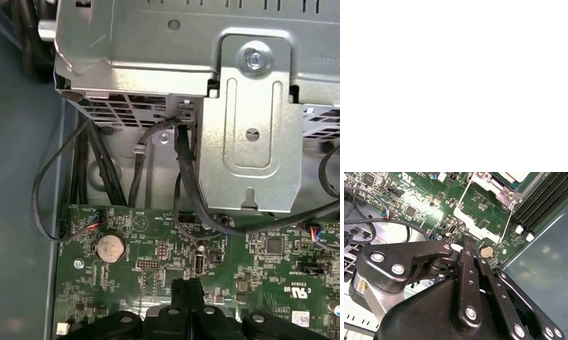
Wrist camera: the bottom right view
Please compute the straight-line distance between the surface at x=549, y=216 and the surface at x=510, y=252.
7 cm
How far does the surface at x=367, y=294 lie from the point of view of this shot?
7 cm
What's the range from the camera to the surface at x=439, y=256?
11 cm
Camera distance of the surface at x=381, y=259?
7 cm
